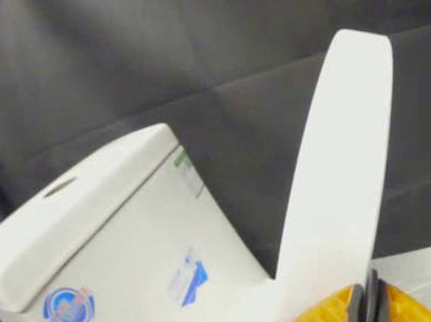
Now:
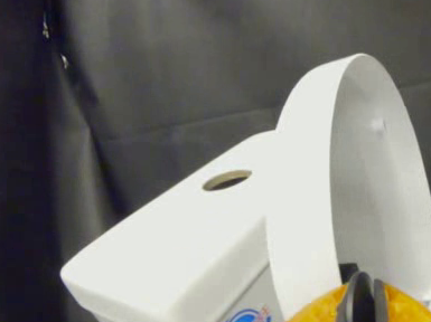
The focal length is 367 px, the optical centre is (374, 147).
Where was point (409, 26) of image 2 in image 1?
[243, 17]
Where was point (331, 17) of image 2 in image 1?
[170, 22]
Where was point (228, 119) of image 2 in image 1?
[96, 133]
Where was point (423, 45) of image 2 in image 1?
[261, 32]
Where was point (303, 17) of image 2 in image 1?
[145, 26]
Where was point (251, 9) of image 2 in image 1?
[100, 28]
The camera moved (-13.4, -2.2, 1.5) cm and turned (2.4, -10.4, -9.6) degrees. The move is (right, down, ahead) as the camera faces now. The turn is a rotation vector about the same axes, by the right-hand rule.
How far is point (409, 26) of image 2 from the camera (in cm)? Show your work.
In image 1: (243, 17)
Lens distortion: too large to triangulate
Depth by eye ~ 59.4 cm
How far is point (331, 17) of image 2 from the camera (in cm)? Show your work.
In image 1: (170, 22)
Lens distortion: too large to triangulate
Depth by eye ~ 56.9 cm
